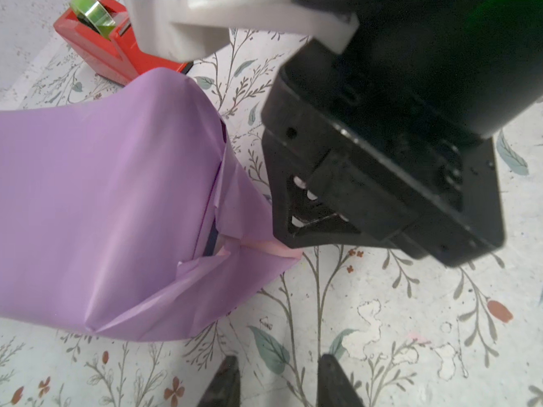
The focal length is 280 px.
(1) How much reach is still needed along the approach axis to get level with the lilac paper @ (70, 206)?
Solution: Approx. 0.059 m.
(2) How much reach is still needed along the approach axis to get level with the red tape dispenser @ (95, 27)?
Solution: Approx. 0.269 m.
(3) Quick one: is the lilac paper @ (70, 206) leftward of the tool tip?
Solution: Yep.
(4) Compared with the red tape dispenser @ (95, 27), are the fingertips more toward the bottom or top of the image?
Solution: Bottom.
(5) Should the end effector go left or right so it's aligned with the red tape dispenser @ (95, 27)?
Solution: Left.
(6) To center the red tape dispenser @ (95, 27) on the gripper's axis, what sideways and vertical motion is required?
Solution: 0.194 m to the left; 0.118 m up.
